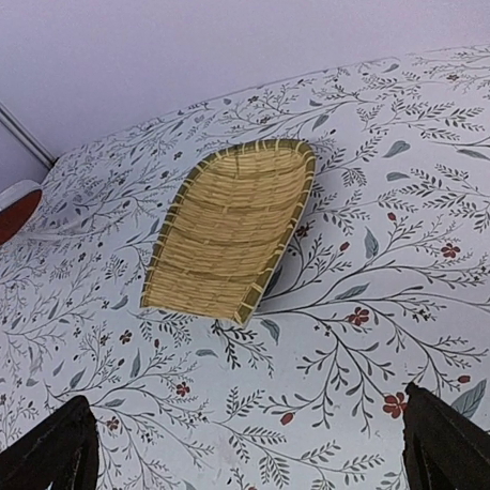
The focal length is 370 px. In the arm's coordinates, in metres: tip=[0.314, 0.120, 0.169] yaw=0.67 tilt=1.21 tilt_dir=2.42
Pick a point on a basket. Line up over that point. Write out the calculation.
Basket: pixel (235, 211)
Spot straight below the gripper: (360, 456)
Error right in the picture ≈ -0.087 m
Error up in the picture ≈ 0.257 m
Picture right, in the arm's axes = (cos(yaw), sin(yaw)) = (cos(0.67), sin(0.67)) = (0.784, 0.621)
Picture up, in the arm's axes = (-sin(yaw), cos(yaw)) = (-0.621, 0.784)
Move = error right × picture right + error up × picture up = -0.087 × (0.784, 0.621) + 0.257 × (-0.621, 0.784) = (-0.228, 0.147) m
Target = tip + move = (0.314, 0.120) + (-0.228, 0.147) = (0.086, 0.267) m
Length of the move = √((-0.228)² + 0.147²) = 0.271 m
Lined up to begin with (within 0.02 m)? 0.271 ≥ 0.02, so no
